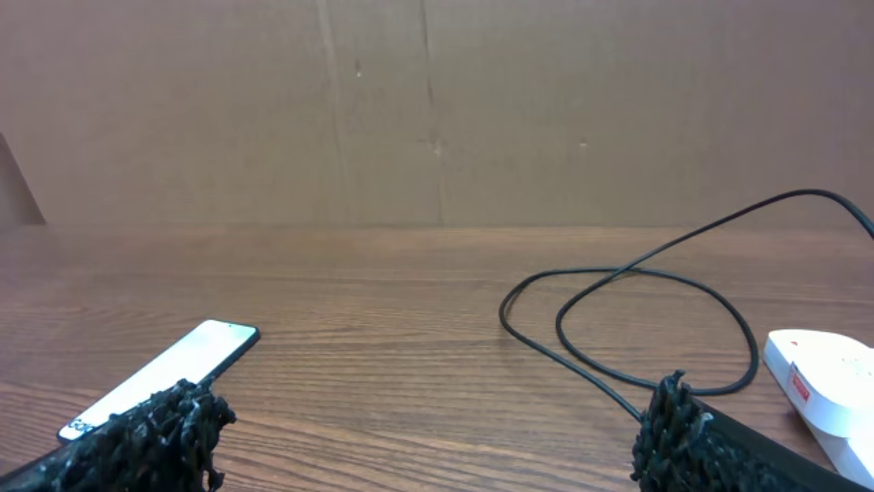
> Suppose the picture were reflected as in a mirror. Where would the white adapter at (x=817, y=361) sit relative to the gripper, left or right?
left
> To slide the phone at (x=198, y=357) away from the centre of the photo, which side of it should you push on, right or left?
right
> Taking horizontal pixel position as a number rising toward the right, does the white adapter at (x=817, y=361) score lower than the phone at (x=198, y=357)?
no
